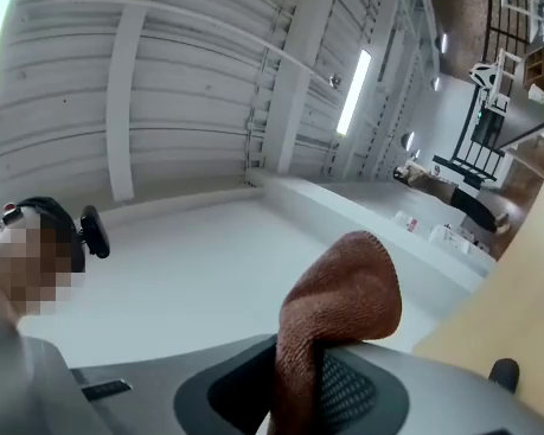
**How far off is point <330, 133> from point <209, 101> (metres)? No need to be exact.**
2.38 metres or so.

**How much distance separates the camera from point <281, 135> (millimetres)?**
Depth: 2136 millimetres.

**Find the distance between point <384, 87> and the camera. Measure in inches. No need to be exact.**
About 138 inches.

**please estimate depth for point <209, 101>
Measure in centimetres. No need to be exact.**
169 centimetres from the camera.

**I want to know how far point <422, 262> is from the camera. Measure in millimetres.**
It's about 997 millimetres away.

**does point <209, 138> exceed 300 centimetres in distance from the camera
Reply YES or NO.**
NO

